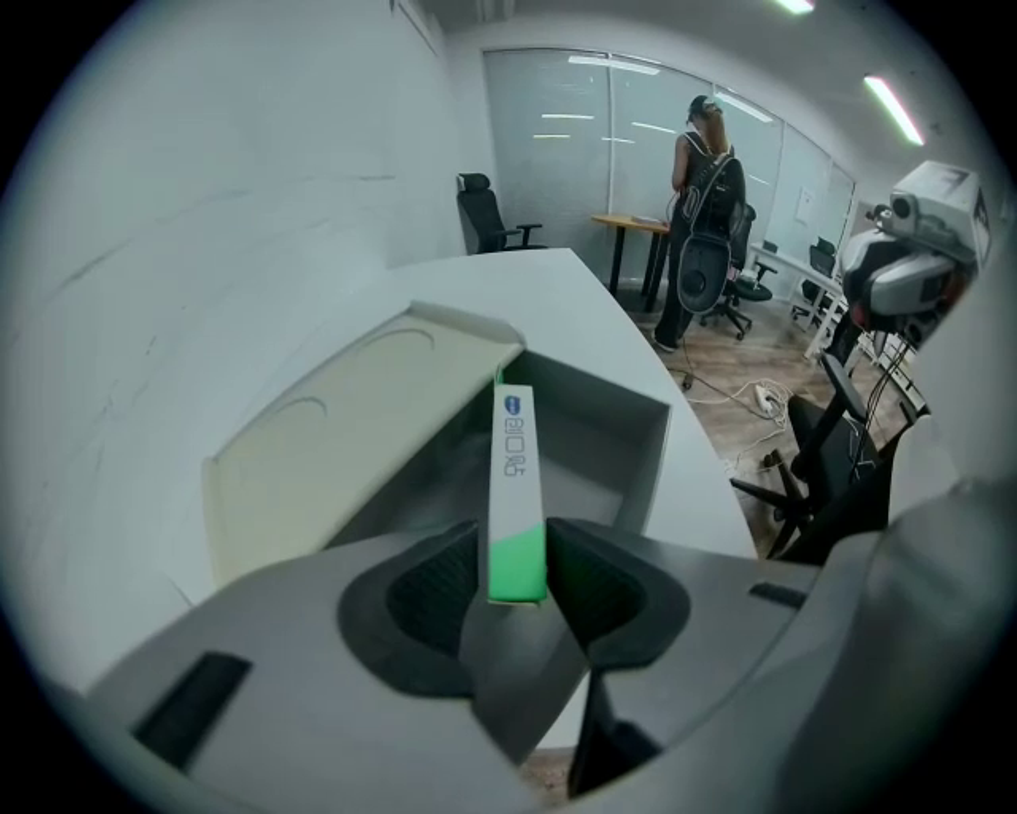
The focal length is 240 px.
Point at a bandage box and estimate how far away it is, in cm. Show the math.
Pixel: (512, 476)
Edges: (490, 492), (541, 492)
Span in the image = 541 - 490 = 51 px
Actual span: about 2.2 cm
Depth = focal length * actual span / span in the image = 240 * 2.2 / 51 = 10.4 cm
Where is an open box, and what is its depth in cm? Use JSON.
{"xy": [639, 425], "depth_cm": 15.2}
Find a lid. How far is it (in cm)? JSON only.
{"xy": [350, 445], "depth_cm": 10.9}
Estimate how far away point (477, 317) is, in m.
0.18
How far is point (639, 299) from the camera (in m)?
1.85
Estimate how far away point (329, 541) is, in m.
0.08
